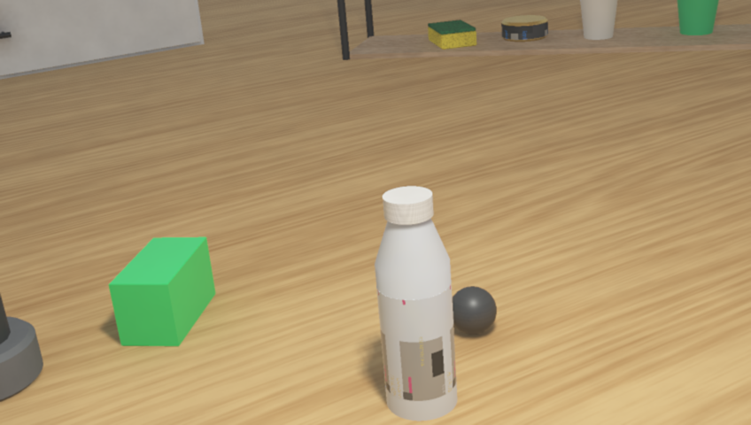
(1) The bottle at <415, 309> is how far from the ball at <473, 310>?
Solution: 116 millimetres
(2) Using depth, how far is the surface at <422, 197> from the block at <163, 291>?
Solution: 241 millimetres
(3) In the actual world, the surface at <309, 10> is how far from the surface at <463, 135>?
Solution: 1223 millimetres
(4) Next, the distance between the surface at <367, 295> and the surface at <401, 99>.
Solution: 642 millimetres
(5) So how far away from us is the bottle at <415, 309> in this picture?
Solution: 532 millimetres
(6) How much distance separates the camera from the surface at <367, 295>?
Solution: 732 millimetres
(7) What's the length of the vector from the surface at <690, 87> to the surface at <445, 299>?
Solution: 859 millimetres
